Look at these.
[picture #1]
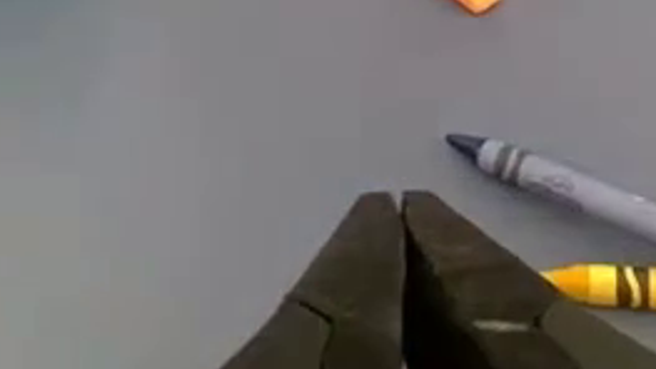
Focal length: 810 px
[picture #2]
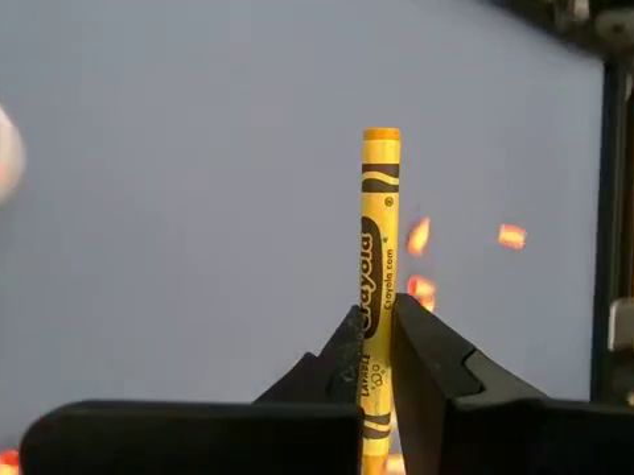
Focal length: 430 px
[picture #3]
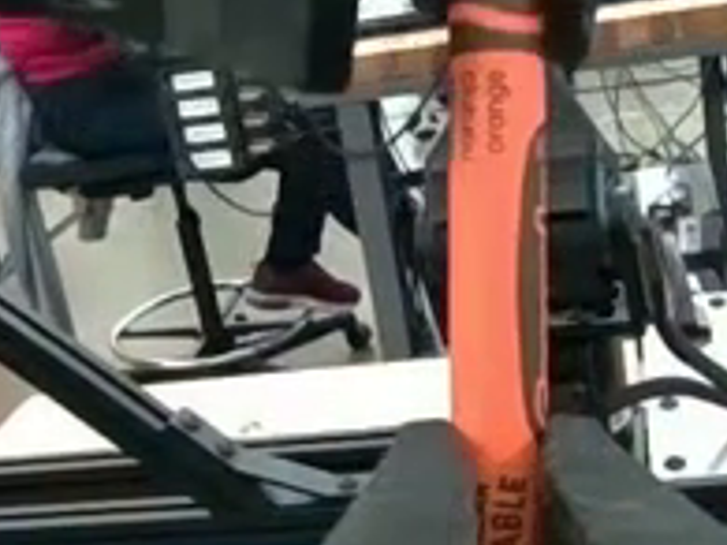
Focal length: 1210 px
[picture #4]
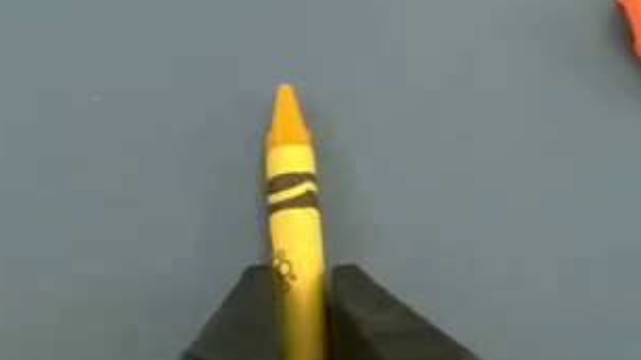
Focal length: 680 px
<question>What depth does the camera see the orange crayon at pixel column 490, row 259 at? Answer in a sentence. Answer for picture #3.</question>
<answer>Its depth is about 10.3 cm.</answer>
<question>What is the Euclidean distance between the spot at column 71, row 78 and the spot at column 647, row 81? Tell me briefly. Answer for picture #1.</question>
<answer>Around 17.1 cm, point to point.</answer>
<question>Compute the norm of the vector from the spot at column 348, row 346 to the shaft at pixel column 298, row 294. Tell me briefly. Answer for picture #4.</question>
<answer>Roughly 1.4 cm in a straight line.</answer>
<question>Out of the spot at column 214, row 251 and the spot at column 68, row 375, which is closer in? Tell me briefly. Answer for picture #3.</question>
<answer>The spot at column 68, row 375, I think.</answer>
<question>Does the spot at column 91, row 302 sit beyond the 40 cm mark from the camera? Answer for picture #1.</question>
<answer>no</answer>
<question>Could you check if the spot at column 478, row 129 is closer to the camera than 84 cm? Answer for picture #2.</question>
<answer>yes</answer>
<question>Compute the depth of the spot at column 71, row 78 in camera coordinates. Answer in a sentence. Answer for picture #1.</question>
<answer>It's about 25.6 cm away.</answer>
